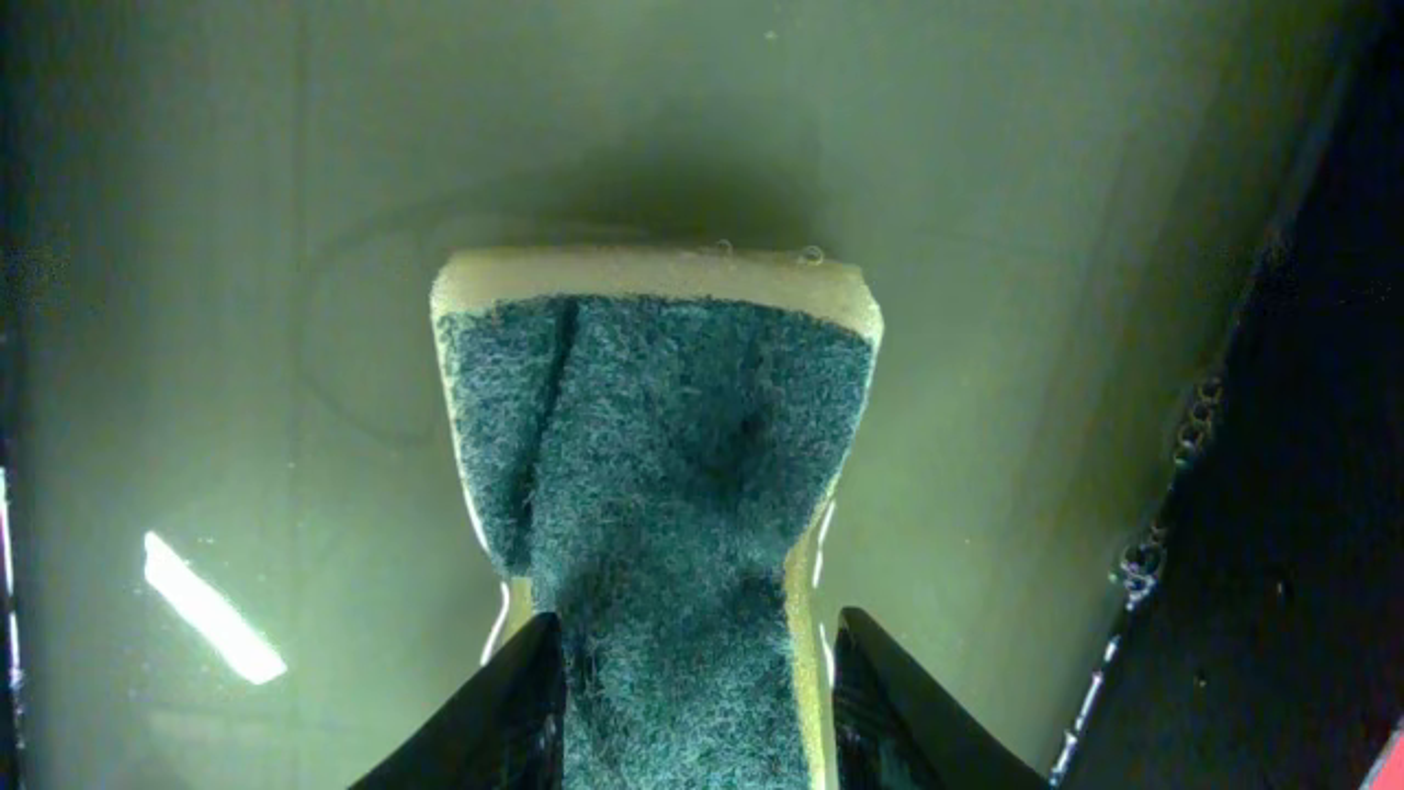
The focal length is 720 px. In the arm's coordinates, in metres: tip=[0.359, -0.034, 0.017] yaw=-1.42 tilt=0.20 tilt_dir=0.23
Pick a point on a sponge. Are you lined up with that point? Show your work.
Sponge: pixel (654, 369)
Where the gripper would land: (697, 648)
Gap right in the picture ≈ -0.005 m
Gap up in the picture ≈ 0.038 m
Picture right, in the arm's axes = (cos(yaw), sin(yaw)) = (cos(-1.42), sin(-1.42)) = (0.150, -0.989)
Picture up, in the arm's axes = (-sin(yaw), cos(yaw)) = (0.989, 0.150)
Move = gap right × picture right + gap up × picture up = -0.005 × (0.150, -0.989) + 0.038 × (0.989, 0.150) = (0.037, 0.011) m
New position = tip + move = (0.359, -0.034) + (0.037, 0.011) = (0.396, -0.023) m
Distance to move = √(0.037² + 0.011²) = 0.039 m
Lined up (within 0.02 m)? 0.039 ≥ 0.02, so no
